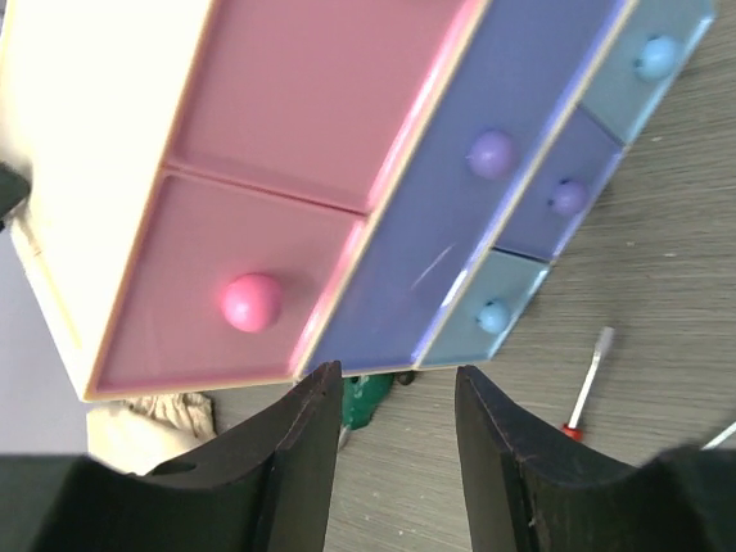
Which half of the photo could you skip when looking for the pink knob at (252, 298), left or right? Right.
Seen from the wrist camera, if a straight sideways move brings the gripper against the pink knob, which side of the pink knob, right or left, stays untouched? Left.
